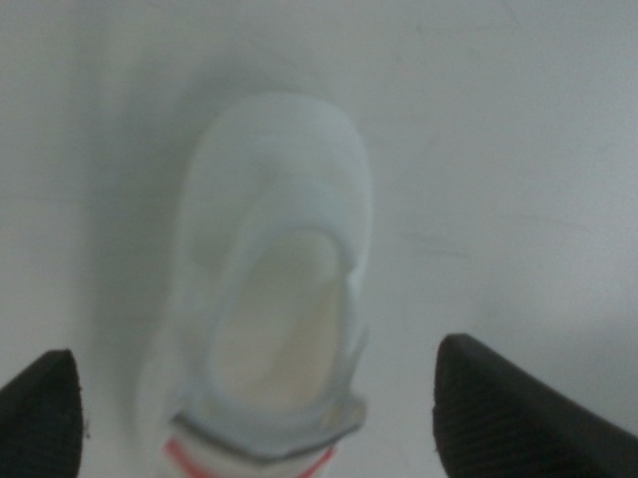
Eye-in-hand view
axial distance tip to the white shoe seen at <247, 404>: 2.2 cm
